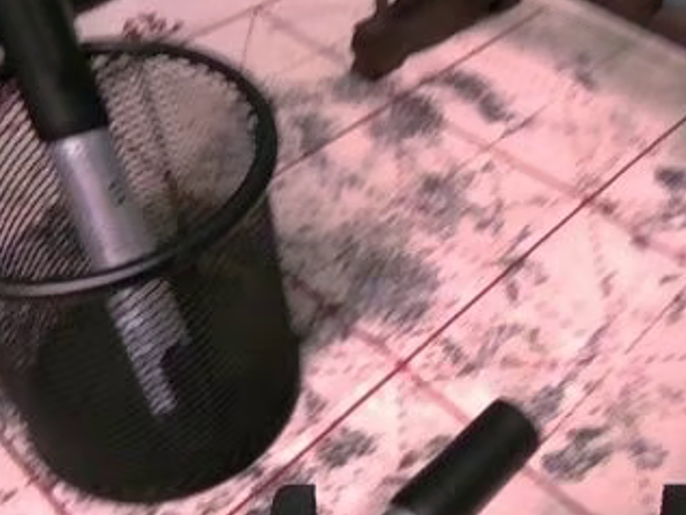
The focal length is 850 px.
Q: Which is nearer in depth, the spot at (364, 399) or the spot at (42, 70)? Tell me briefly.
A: The spot at (42, 70), it seems.
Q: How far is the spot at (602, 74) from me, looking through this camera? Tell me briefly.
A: Somewhere near 402 mm.
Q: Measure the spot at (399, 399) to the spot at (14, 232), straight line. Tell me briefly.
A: It's about 127 mm.
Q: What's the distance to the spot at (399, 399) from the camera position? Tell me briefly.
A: That's 282 mm.
